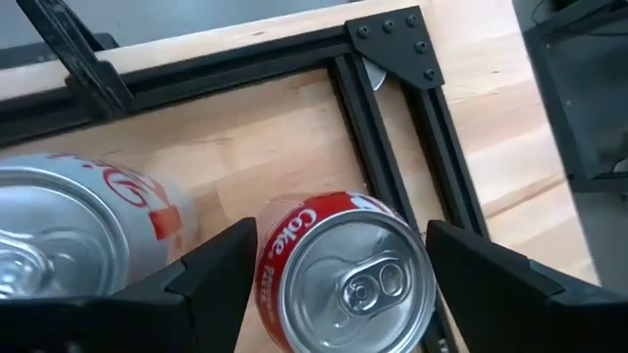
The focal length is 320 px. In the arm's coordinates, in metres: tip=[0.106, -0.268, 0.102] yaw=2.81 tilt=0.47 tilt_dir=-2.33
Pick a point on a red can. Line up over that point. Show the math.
Red can: pixel (349, 279)
Where the gripper would land: (351, 230)
Gap right in the picture ≈ -0.002 m
Gap up in the picture ≈ -0.016 m
Picture right, in the arm's axes = (cos(yaw), sin(yaw)) = (cos(2.81), sin(2.81)) = (-0.946, 0.326)
Picture up, in the arm's axes = (-sin(yaw), cos(yaw)) = (-0.326, -0.946)
Move = gap right * picture right + gap up * picture up = -0.002 * (-0.946, 0.326) + (-0.016) * (-0.326, -0.946) = (0.007, 0.014) m
Target = tip + move = (0.106, -0.268) + (0.007, 0.014) = (0.113, -0.254) m
Distance to move = sqrt(0.007^2 + 0.014^2) = 0.016 m
Already lined up (within 0.02 m)? 0.016 < 0.02, so yes
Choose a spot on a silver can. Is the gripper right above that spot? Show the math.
Silver can: pixel (68, 244)
Where the gripper would land: (351, 230)
Gap right in the picture ≈ -0.081 m
Gap up in the picture ≈ -0.001 m
Picture right, in the arm's axes = (cos(yaw), sin(yaw)) = (cos(2.81), sin(2.81)) = (-0.946, 0.326)
Picture up, in the arm's axes = (-sin(yaw), cos(yaw)) = (-0.326, -0.946)
Move = gap right * picture right + gap up * picture up = -0.081 * (-0.946, 0.326) + (-0.001) * (-0.326, -0.946) = (0.077, -0.025) m
Target = tip + move = (0.106, -0.268) + (0.077, -0.025) = (0.183, -0.293) m
Distance to move = sqrt(0.077^2 + (-0.025)^2) = 0.081 m
Lined up (within 0.02 m)? 0.081 >= 0.02, so no
